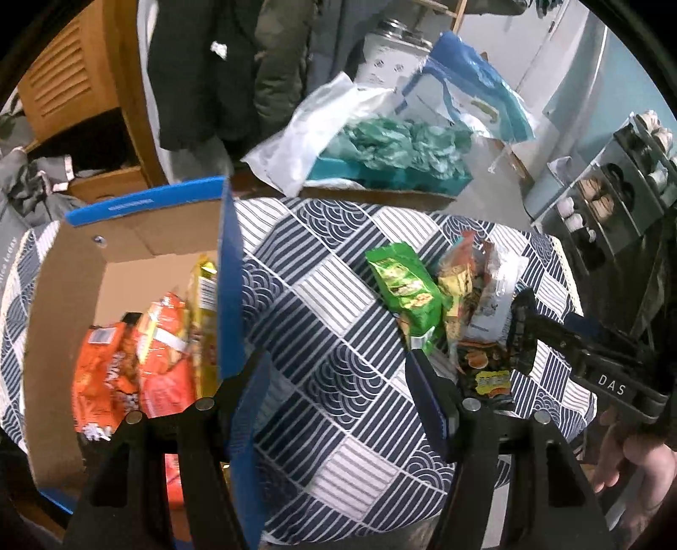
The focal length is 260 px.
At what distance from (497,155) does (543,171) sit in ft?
3.389

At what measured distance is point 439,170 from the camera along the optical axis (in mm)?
395

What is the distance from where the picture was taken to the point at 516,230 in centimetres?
38.5

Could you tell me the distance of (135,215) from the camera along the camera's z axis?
204mm

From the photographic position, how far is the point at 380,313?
0.297 meters

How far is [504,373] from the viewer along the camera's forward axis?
26.5cm

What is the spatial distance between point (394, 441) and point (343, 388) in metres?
0.084

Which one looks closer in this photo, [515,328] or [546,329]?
[546,329]

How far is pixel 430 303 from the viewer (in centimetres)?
25.3

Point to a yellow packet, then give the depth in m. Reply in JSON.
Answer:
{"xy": [203, 305], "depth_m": 0.221}

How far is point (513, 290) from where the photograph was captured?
262 millimetres

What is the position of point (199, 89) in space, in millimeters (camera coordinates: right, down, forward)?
(-244, -348, 315)

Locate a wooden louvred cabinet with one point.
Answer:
[64,89]

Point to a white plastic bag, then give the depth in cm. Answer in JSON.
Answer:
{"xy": [309, 131], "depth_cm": 37.8}

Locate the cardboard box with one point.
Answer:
[68, 262]

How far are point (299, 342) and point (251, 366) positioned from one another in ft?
0.520

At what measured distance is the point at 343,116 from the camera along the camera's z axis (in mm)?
388

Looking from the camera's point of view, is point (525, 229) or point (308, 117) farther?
point (525, 229)

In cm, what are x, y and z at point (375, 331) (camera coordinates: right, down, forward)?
(4.3, 5.2, 28.7)

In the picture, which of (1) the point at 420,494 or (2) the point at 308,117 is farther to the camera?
(2) the point at 308,117

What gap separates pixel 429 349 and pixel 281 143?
383mm
